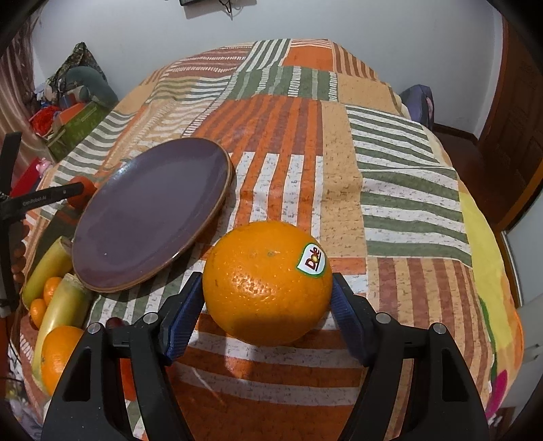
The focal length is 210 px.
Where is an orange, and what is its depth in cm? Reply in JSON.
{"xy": [266, 279], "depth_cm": 7.9}
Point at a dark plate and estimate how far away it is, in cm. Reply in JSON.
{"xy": [151, 210], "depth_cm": 18.2}
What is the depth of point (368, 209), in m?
0.15
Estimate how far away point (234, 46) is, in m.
0.44
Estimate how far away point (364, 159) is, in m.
0.19
